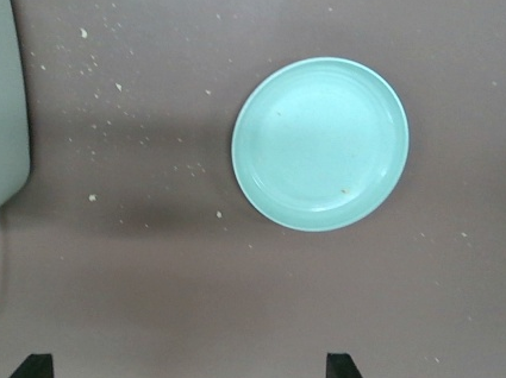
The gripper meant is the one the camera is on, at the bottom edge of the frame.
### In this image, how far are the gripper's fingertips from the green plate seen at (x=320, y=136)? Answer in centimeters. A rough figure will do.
41

